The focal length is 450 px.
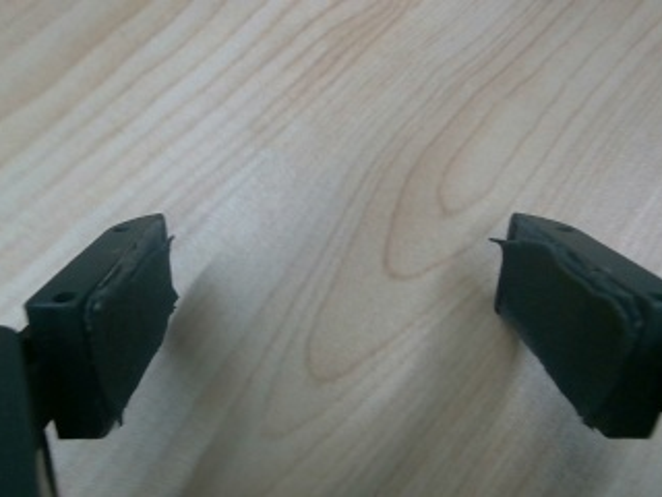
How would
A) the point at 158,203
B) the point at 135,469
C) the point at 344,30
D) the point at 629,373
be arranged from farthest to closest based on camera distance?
1. the point at 344,30
2. the point at 158,203
3. the point at 135,469
4. the point at 629,373

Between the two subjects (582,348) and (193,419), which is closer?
(582,348)

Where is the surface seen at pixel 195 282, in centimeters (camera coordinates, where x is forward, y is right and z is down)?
(10.6, -3.3, 0.8)

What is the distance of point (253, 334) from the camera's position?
10.2 centimetres

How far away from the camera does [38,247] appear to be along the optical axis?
0.109 metres

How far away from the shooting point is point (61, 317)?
2.35 inches

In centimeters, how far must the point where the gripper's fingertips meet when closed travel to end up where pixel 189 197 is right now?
4.2

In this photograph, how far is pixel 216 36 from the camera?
0.132 m

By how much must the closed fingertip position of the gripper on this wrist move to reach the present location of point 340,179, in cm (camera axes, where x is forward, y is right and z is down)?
(0.5, 0.0, -2.0)

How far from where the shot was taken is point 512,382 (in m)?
0.100

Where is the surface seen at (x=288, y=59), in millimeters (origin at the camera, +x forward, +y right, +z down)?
(129, -13, -55)

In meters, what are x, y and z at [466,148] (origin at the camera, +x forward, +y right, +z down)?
(0.120, 0.035, -0.026)

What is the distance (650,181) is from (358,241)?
7.6 cm

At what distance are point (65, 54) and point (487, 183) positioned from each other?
12.7 centimetres

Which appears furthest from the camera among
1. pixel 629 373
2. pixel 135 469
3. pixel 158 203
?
pixel 158 203

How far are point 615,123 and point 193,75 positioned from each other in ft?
0.382

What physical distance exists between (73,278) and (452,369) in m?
0.078

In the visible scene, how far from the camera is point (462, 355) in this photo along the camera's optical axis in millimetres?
102

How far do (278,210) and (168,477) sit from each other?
0.213ft

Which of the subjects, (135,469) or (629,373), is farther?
(135,469)

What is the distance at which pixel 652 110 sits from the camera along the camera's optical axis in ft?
0.411

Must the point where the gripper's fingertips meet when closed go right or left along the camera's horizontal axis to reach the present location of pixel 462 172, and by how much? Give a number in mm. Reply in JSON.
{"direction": "right", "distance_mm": 31}

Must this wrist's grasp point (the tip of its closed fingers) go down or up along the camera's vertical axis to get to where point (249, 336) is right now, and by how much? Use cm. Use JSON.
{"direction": "down", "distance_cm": 1.8}

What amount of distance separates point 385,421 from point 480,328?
30 mm

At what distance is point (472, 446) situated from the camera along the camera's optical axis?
0.314 feet

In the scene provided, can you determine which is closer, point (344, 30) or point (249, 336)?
point (249, 336)

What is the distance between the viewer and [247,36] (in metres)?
0.132
